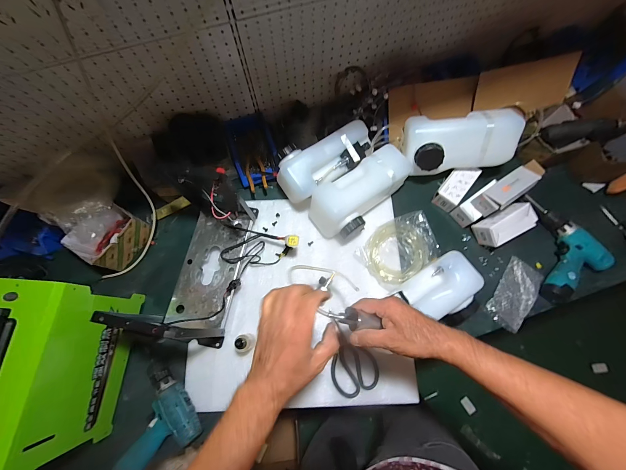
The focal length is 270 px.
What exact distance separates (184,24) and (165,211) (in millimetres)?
429

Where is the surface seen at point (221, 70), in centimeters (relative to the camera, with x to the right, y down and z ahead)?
(-20.9, -37.4, 61.5)

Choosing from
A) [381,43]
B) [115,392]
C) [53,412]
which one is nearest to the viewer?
[53,412]

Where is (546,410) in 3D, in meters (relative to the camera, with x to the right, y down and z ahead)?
(0.250, 0.188, 0.288)

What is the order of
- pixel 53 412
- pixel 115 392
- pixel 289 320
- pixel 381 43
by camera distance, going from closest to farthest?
pixel 289 320
pixel 53 412
pixel 115 392
pixel 381 43

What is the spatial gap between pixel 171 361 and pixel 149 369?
0.05m

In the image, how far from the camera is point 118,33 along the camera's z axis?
484mm

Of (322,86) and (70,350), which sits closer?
(70,350)

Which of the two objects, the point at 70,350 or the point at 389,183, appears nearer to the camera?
the point at 70,350

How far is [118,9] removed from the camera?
45.2cm

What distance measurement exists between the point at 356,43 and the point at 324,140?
0.26 m

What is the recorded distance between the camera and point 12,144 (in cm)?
63.4

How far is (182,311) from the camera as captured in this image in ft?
2.06

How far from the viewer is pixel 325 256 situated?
0.70 metres

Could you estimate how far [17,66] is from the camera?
18.91 inches

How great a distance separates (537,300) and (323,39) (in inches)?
31.53

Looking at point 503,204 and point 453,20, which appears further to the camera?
point 453,20

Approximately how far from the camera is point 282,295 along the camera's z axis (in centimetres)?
37.2

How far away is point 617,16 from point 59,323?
160.3cm

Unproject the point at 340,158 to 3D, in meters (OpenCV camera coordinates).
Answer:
(0.071, -0.193, 0.680)

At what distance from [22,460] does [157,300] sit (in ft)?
1.09

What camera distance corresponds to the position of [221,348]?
25.03 inches

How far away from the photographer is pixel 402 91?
28.31 inches
